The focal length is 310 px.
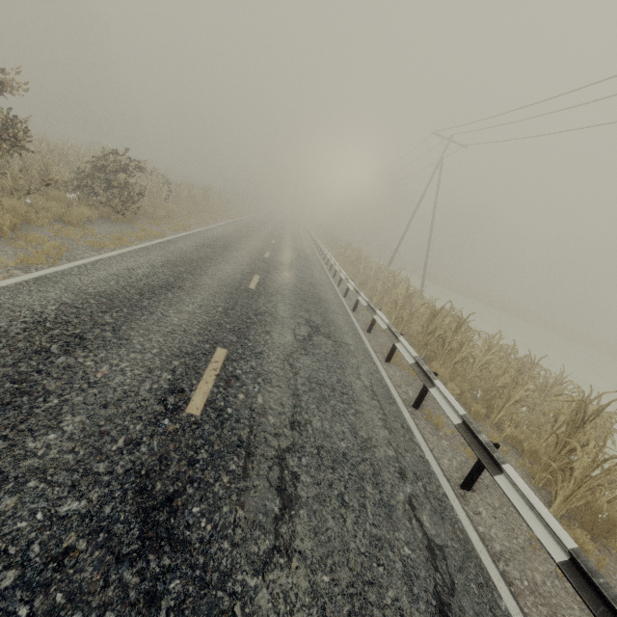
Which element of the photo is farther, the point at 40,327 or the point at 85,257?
the point at 85,257

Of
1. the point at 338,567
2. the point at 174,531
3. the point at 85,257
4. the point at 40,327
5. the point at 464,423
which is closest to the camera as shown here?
the point at 174,531

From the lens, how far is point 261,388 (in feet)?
15.5

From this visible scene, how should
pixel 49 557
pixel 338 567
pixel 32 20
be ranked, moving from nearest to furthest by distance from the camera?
pixel 49 557, pixel 338 567, pixel 32 20

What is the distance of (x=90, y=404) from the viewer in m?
3.29

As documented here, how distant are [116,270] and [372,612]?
7.42 metres

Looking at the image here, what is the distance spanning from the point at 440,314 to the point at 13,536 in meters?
9.33

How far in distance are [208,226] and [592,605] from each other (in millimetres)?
19187

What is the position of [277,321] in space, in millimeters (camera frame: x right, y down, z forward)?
(-764, 317, 7520)

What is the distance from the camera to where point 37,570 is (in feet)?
6.44

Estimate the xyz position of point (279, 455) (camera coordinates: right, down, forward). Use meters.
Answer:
(-0.34, 1.72, 3.60)

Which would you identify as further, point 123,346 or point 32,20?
point 32,20

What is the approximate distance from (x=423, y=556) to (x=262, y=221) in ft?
110

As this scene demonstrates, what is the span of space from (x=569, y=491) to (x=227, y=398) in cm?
539

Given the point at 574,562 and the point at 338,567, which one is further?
the point at 574,562

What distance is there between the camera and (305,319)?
848 centimetres

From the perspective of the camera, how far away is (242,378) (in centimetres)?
475

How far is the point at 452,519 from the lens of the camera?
3824mm

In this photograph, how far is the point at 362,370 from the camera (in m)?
6.90
